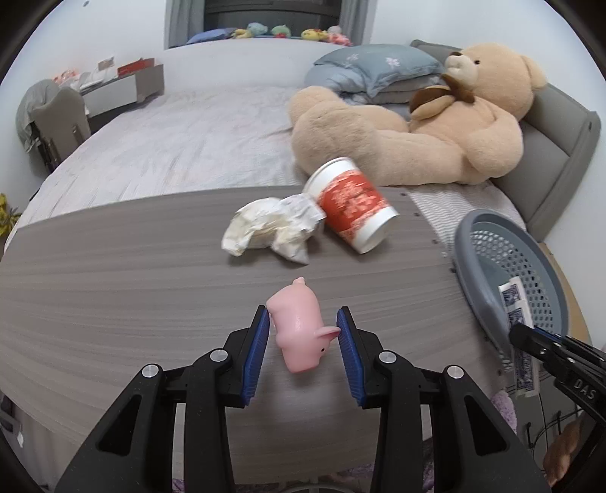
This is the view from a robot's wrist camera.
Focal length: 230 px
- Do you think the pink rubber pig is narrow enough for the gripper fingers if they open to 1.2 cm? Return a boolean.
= False
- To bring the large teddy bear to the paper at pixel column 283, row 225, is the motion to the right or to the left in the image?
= left
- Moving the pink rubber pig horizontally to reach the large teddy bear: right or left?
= right
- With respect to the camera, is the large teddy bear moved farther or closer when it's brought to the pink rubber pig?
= closer
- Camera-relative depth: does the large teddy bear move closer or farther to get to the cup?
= closer
